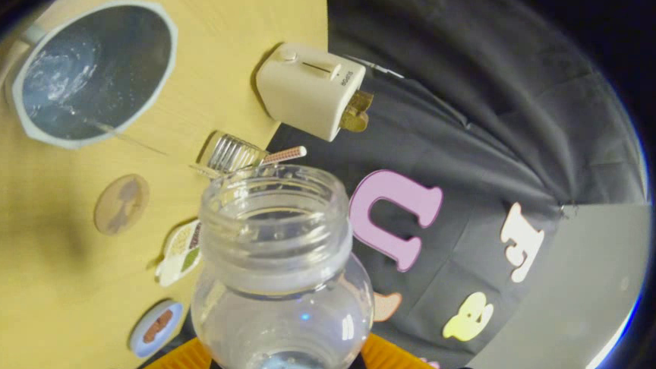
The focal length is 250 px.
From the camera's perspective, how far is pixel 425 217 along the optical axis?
84.2cm

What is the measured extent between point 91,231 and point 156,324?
363mm

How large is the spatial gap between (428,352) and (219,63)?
119.8cm

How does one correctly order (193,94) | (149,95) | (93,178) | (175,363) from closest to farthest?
(175,363), (149,95), (93,178), (193,94)

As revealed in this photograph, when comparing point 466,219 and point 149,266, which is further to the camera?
point 466,219

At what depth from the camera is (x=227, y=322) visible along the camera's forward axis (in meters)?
0.066

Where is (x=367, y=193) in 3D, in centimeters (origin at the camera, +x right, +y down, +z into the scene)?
(13.6, 3.4, 84.5)

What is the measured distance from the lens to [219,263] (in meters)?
0.063

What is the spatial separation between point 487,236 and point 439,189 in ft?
1.030

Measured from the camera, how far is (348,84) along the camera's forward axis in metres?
0.371

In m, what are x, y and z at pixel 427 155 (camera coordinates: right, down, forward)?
(0.377, -0.140, 0.896)

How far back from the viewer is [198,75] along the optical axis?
25.9 cm

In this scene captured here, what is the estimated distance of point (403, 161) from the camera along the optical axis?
0.883 metres

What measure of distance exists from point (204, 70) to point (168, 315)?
57.6cm

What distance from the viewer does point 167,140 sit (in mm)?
268

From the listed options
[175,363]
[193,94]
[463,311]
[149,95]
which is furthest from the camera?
[463,311]

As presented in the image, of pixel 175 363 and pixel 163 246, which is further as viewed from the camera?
pixel 163 246

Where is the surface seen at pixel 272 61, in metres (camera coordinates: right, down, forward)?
(-0.081, -0.241, 0.362)

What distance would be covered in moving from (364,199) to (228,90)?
61.2cm

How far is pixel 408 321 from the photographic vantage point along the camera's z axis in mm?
751

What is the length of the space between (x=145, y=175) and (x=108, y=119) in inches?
8.46

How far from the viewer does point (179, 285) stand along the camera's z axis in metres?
0.474

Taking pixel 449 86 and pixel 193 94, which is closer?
pixel 193 94
